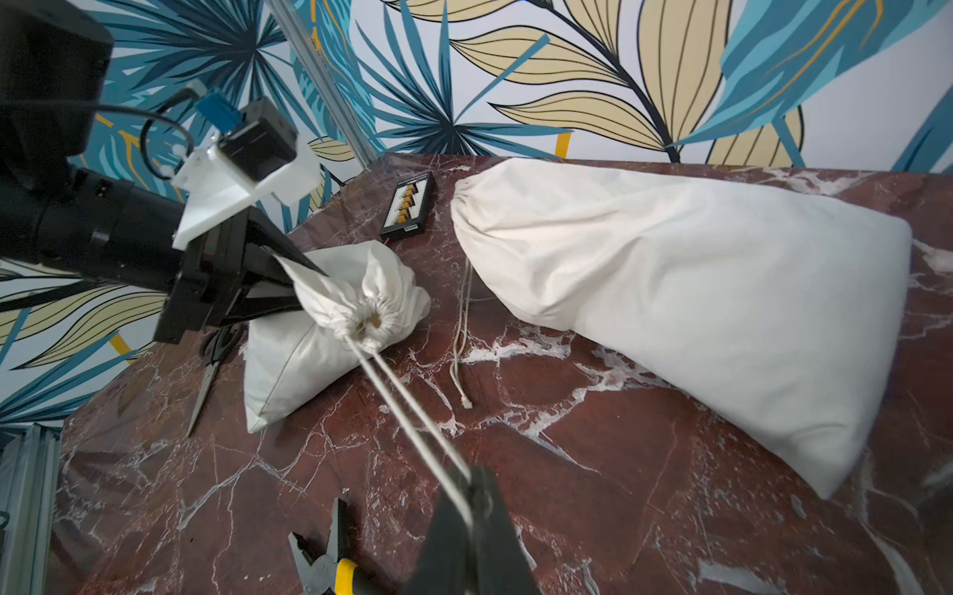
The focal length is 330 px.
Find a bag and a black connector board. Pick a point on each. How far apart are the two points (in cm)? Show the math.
Bag: at (369, 302), depth ≈ 27.3 cm
Black connector board: at (408, 209), depth ≈ 51.7 cm
Difference across the image ≈ 12.8 cm
Depth difference = 51.7 - 27.3 = 24.4 cm
Total distance = √(difference across the image² + depth difference²) = √(12.8² + 24.4²) = 27.6 cm
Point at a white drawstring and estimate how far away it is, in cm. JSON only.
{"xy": [461, 335], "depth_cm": 33.8}
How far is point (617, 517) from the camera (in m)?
0.202
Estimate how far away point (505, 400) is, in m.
0.277
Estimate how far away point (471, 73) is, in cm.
49.5
